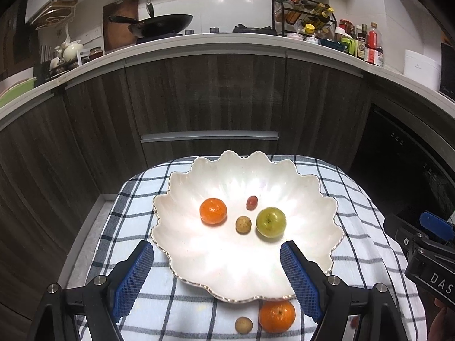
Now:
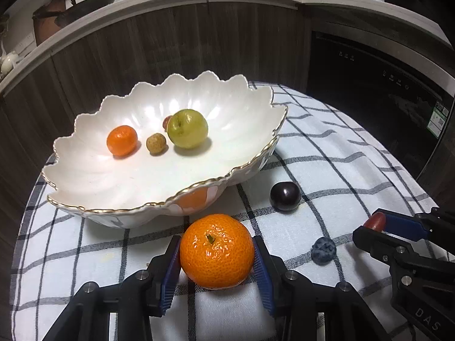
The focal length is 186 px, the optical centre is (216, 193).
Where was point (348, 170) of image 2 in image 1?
[367, 271]
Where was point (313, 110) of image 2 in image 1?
[358, 206]
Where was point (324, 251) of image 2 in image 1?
hidden
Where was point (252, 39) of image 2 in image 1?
[319, 103]
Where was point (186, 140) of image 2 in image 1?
[270, 234]
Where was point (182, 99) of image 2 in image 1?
[262, 179]
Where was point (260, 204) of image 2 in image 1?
hidden
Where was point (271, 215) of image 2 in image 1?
hidden
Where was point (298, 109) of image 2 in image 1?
[348, 205]
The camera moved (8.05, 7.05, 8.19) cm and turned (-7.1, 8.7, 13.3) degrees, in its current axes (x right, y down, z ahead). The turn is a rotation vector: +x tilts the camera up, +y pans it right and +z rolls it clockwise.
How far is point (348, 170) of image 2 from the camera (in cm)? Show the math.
In image 1: (367, 271)
Lens distortion: too large to triangulate
Estimated depth ≈ 18.1 cm
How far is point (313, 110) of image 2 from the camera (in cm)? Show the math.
In image 1: (358, 206)
Lens distortion: too large to triangulate
Estimated depth ≈ 27.7 cm
